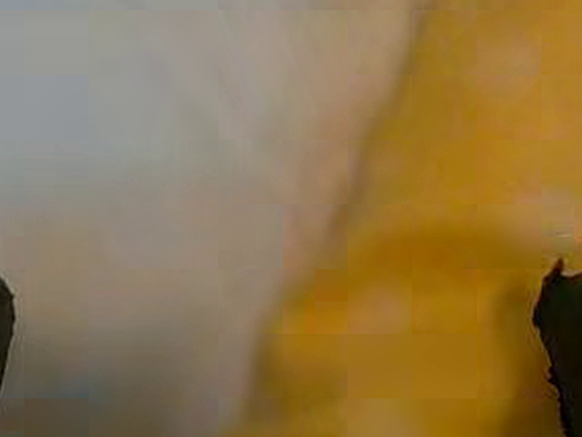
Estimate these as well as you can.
What is the distance between the camera and the spot at pixel column 245, row 310?
A) 442 millimetres
B) 138 millimetres
C) 247 millimetres
D) 791 millimetres
B
distance from camera to the spot at pixel column 488, row 219?
A) 55 millimetres
B) 119 millimetres
B
What depth would a depth sensor at the camera report for the spot at pixel column 540, row 31?
A) 134 millimetres
B) 204 millimetres
C) 88 millimetres
D) 58 millimetres
A
Give the depth of the spot at pixel column 108, row 13 relative to the camera.
A) 82 millimetres
B) 47 millimetres
C) 141 millimetres
C
Estimate the distance between the camera and the spot at pixel column 197, row 3.
A) 321 millimetres
B) 148 millimetres
B
Please tell me the depth of the spot at pixel column 21, row 85 as seen from the camera.
A) 215 millimetres
B) 569 millimetres
C) 133 millimetres
D) 350 millimetres
C
Given 200 millimetres, is the spot at pixel column 469, row 79 nearer the camera than that?
A) Yes
B) No
A
what's the real distance the spot at pixel column 245, row 310 to the spot at pixel column 488, row 219
A) 43 millimetres
B) 94 millimetres
A
